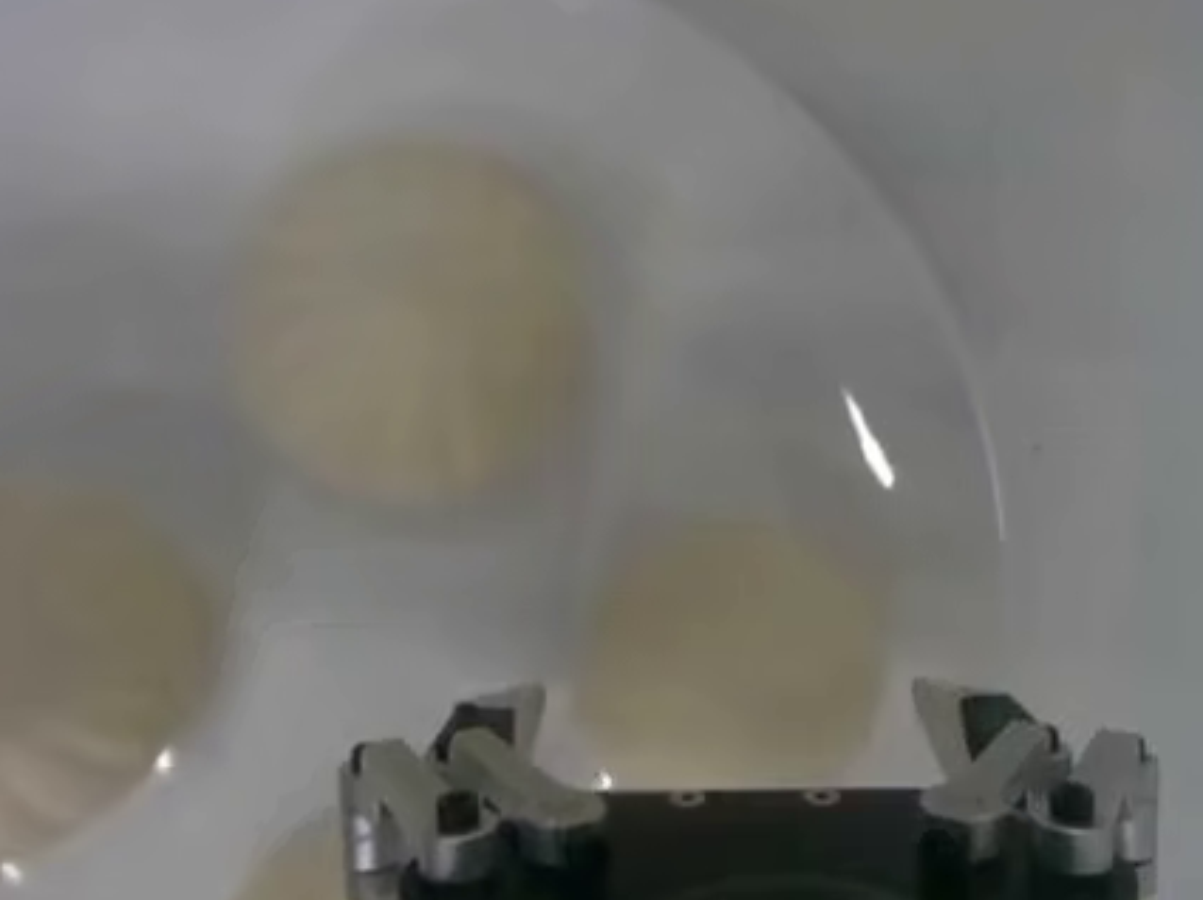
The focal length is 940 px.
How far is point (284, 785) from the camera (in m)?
0.220
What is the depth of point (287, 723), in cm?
22.0
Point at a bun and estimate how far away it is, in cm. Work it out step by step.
Pixel: (734, 641)
Edge pixels: (587, 653), (884, 653)
Apparent size = 884 − 587 = 297 px
Real size ≈ 8.0 cm
Depth = focal length × real size ÷ apparent size = 940 × 8.0 ÷ 297 = 25.3 cm
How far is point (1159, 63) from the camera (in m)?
0.274
